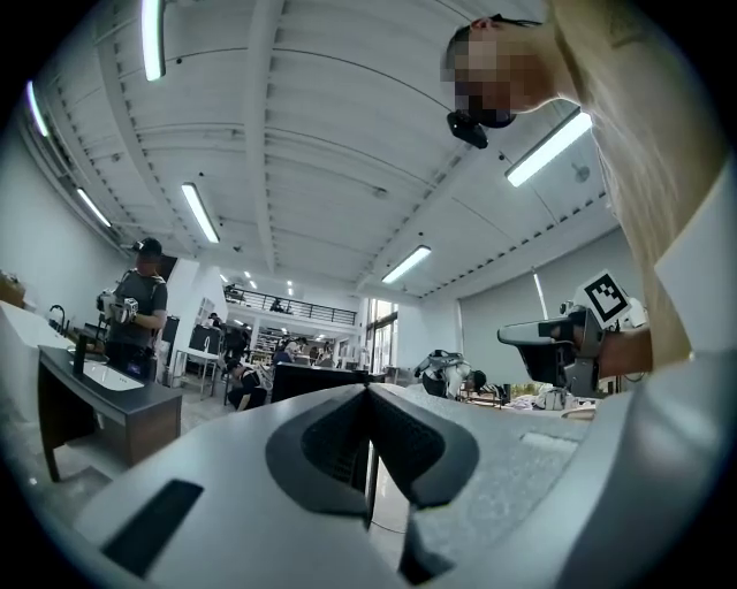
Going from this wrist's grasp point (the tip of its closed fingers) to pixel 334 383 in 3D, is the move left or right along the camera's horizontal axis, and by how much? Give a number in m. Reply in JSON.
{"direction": "left", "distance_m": 0.153}

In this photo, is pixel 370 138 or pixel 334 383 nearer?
pixel 334 383

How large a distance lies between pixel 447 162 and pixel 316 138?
1346 millimetres

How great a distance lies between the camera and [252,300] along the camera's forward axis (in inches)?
195.05

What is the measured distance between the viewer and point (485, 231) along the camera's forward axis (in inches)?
90.13

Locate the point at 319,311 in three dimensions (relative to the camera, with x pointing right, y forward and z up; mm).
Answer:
(-1484, 5243, -550)

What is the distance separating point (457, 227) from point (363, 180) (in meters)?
1.51

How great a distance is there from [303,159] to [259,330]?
17.603 ft

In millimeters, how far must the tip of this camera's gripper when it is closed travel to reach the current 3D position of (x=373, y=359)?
5569

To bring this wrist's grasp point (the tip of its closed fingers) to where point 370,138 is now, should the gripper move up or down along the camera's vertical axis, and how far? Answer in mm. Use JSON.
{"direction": "up", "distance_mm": 1531}

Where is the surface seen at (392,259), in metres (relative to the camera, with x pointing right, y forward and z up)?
(0.466, 3.262, 0.652)

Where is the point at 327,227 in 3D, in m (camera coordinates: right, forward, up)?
(-0.609, 2.518, 1.012)

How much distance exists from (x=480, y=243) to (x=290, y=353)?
16.194 ft

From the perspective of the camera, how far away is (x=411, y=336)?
192.86 inches

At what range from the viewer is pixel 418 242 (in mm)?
2702

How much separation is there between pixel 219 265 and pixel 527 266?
6202 mm

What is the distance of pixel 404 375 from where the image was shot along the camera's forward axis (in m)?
4.47

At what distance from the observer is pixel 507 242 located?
241.0 cm

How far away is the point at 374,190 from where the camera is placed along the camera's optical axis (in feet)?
6.19

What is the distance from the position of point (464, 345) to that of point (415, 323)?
157.3 cm

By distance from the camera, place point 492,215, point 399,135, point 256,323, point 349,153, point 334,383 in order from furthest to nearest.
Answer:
1. point 256,323
2. point 492,215
3. point 349,153
4. point 399,135
5. point 334,383

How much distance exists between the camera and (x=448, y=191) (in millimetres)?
1633

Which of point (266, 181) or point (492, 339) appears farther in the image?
point (492, 339)

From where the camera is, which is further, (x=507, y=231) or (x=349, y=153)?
(x=507, y=231)

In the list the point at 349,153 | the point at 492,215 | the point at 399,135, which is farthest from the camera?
the point at 492,215

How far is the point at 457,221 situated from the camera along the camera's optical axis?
2193 mm

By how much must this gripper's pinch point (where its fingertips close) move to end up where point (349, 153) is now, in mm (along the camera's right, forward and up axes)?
(-191, 1367, 1473)
